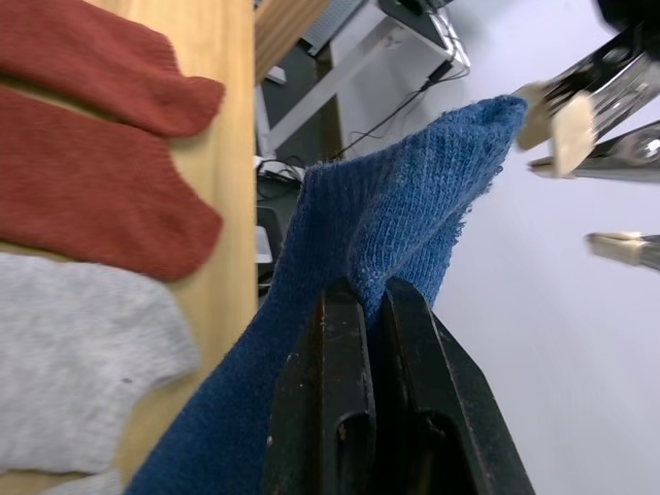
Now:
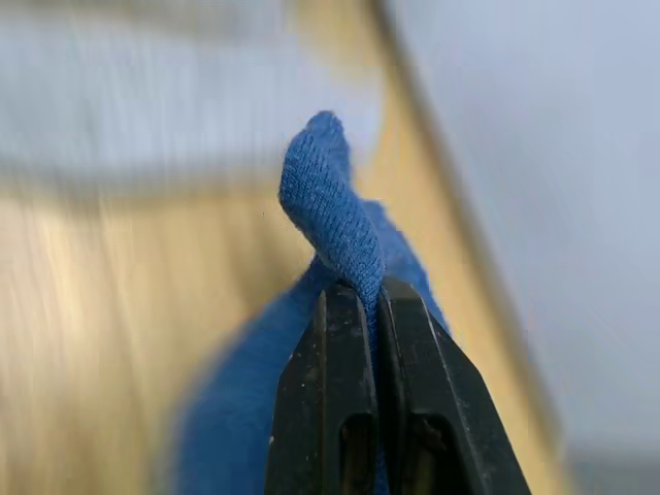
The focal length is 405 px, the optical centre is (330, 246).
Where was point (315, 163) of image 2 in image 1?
moved
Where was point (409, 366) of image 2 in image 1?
on the gripper
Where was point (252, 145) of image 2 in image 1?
out of view
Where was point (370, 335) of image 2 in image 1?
on the gripper
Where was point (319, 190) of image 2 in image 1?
moved
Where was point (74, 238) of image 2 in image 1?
out of view
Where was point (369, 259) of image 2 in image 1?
moved
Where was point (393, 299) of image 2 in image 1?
on the gripper
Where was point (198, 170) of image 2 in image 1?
out of view
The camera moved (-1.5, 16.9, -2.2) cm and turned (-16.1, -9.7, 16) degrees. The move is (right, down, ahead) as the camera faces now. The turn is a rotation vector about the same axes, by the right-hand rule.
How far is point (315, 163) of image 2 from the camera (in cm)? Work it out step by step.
In image 1: it moved, so can't triangulate
Depth ≈ 9.7 cm
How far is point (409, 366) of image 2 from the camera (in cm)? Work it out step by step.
In image 1: it moves with the camera, so can't triangulate
Depth ≈ 6.7 cm
